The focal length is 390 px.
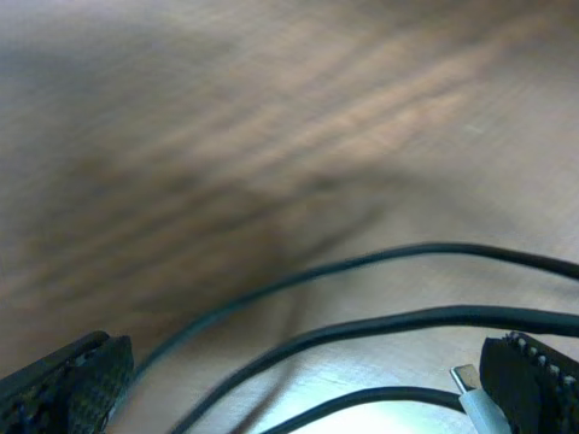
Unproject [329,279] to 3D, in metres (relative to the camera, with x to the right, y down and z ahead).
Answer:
(0.019, 0.028, 0.178)

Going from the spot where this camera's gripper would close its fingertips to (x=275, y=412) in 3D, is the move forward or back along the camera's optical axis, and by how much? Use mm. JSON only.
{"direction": "forward", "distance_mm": 67}

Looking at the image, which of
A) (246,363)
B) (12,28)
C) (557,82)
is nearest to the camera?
(246,363)

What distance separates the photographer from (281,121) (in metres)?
0.195

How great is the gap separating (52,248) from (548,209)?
0.787 ft

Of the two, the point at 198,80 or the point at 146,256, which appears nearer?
the point at 146,256

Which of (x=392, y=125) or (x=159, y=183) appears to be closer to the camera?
(x=159, y=183)

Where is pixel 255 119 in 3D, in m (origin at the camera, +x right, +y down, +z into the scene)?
(-0.017, -0.047, 0.193)

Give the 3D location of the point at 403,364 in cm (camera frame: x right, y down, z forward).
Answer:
(5.1, 6.6, 17.3)

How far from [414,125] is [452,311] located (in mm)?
96

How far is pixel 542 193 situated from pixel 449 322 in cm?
9.0

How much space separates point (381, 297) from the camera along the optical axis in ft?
0.588

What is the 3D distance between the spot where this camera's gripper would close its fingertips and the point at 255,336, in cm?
7.8

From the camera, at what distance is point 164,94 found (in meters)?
0.191

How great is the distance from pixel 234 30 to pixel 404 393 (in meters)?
0.195

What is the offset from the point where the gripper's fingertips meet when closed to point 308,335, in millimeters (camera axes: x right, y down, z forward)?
(4, 18, 76)

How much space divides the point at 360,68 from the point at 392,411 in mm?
170

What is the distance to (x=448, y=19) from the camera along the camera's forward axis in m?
0.224

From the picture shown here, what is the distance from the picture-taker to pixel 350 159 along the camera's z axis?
0.637 feet

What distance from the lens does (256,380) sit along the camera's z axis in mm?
164

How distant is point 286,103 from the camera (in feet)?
0.647

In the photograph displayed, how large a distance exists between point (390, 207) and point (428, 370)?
7.7 cm

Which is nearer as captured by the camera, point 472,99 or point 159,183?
point 159,183

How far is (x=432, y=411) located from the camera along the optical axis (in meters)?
0.169

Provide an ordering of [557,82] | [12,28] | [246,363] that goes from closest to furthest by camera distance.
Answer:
1. [246,363]
2. [12,28]
3. [557,82]

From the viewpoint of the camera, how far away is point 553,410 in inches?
2.59

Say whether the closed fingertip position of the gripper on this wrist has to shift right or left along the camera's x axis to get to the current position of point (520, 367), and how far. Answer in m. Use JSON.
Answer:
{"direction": "right", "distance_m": 0.043}
